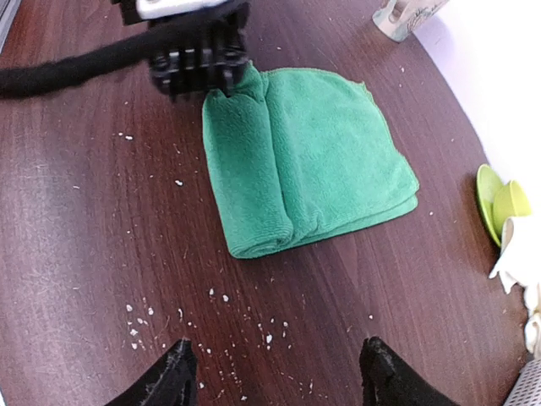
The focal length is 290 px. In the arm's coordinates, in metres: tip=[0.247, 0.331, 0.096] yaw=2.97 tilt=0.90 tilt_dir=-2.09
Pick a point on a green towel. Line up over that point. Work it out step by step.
Green towel: at (307, 168)
Going straight down, the gripper lands at: (226, 339)
Offset right in the picture ≈ 0.053 m
Offset up in the picture ≈ 0.123 m
Picture right, in the arm's axes = (cos(yaw), sin(yaw)) = (cos(2.97), sin(2.97)) = (-0.985, 0.171)
Picture up, in the arm's axes = (-sin(yaw), cos(yaw)) = (-0.171, -0.985)
Move = offset right * picture right + offset up * picture up = 0.053 * (-0.985, 0.171) + 0.123 * (-0.171, -0.985) = (-0.073, -0.112) m
Goal = tip + move = (0.247, 0.331) + (-0.073, -0.112) = (0.174, 0.219) m
Length of the move = sqrt((-0.073)^2 + (-0.112)^2) = 0.134 m
Lined up before moving (within 0.02 m)? 0.134 >= 0.02, so no
